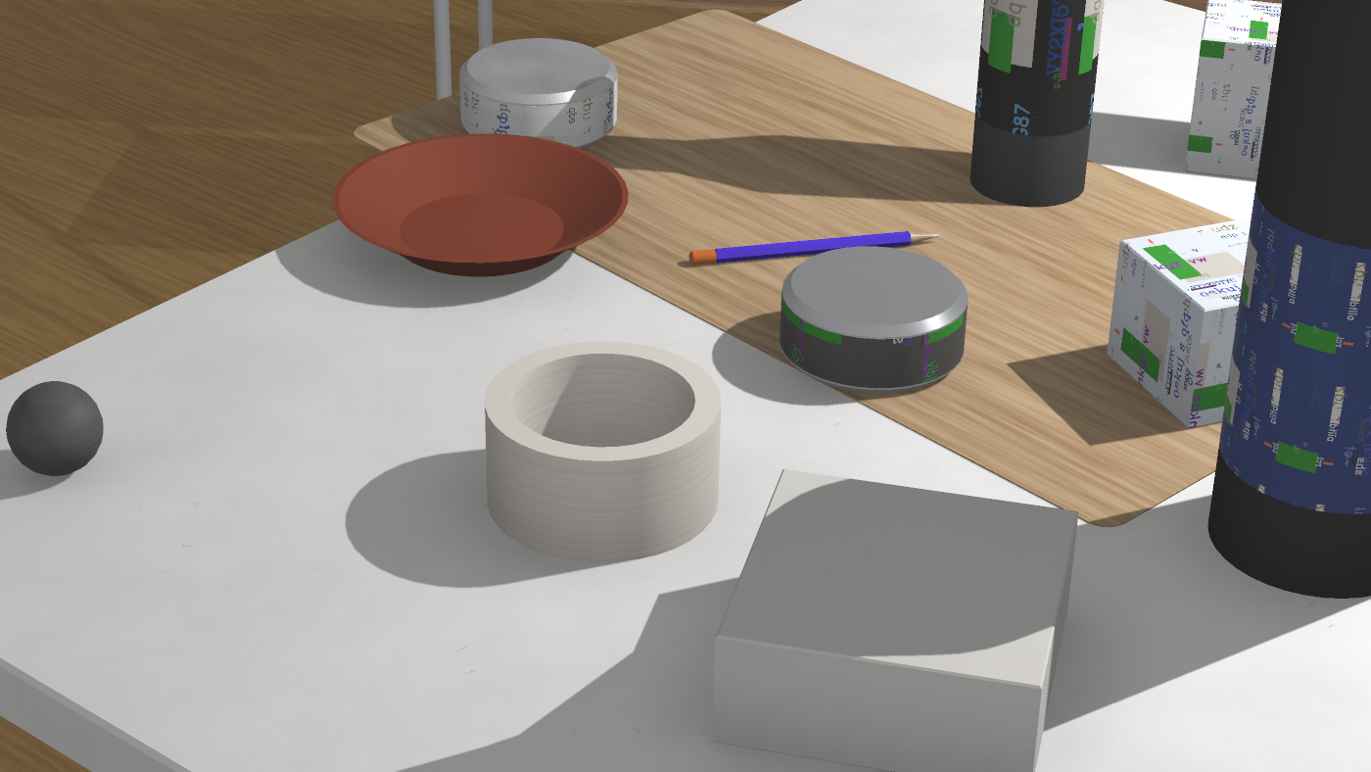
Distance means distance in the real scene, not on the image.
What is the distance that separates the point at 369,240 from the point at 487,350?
9.0 centimetres

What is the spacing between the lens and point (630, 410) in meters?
1.095

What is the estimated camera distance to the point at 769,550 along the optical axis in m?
0.956

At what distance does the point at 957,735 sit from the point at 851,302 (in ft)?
0.975

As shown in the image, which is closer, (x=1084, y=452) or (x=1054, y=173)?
(x=1084, y=452)

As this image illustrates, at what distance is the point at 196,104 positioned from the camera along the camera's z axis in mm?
3662

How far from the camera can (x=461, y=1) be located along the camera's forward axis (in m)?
4.021

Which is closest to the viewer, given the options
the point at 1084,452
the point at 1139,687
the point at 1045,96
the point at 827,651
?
the point at 827,651

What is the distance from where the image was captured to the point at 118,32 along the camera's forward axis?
3.887 metres

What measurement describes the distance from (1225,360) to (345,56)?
284.7 cm

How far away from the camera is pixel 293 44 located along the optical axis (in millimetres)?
3859

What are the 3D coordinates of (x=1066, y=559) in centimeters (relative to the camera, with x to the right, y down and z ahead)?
(14.2, 6.5, 95.4)

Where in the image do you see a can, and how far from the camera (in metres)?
[873, 319], 1.139 metres

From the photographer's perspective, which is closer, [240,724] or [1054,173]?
[240,724]

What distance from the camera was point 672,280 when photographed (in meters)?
1.243

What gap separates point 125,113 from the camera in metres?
3.632

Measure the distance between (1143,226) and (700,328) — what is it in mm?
253

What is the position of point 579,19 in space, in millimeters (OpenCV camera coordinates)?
(-165, -568, 3966)
